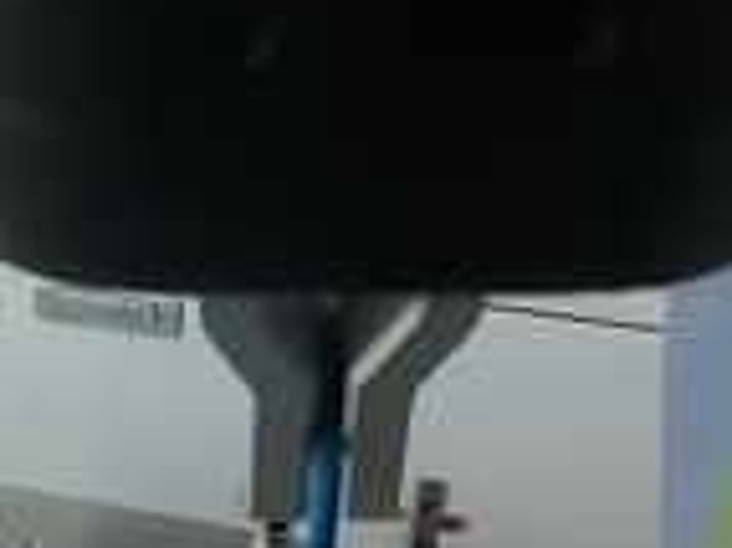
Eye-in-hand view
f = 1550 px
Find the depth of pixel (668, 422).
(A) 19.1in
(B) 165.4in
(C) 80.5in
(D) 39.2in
D
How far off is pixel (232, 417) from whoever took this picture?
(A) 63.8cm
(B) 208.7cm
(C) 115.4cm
C
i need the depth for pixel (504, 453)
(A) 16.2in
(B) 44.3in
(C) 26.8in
B
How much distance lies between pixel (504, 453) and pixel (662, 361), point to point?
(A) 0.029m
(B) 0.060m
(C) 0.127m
C
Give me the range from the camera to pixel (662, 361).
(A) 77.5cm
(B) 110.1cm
B
